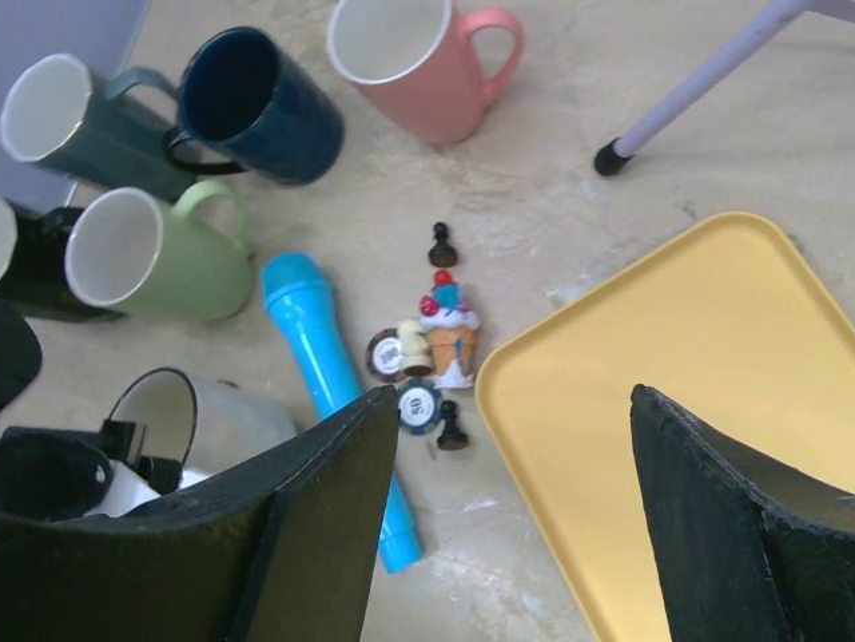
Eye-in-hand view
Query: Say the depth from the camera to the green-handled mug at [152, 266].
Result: 36.9 centimetres
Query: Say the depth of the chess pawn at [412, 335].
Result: 41.0 centimetres
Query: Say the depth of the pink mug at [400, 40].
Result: 40.3 centimetres
